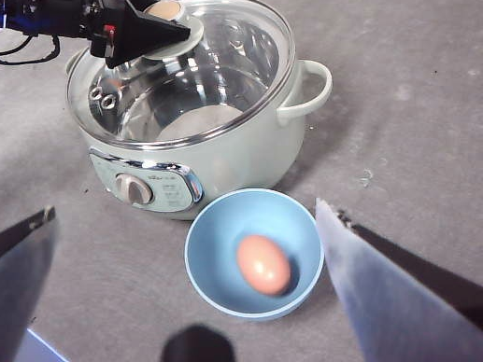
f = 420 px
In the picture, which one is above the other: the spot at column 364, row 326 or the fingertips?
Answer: The fingertips.
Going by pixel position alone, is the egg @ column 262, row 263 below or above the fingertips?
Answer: Below.
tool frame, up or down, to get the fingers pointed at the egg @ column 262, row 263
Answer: Down.
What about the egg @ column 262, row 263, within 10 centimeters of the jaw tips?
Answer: No.
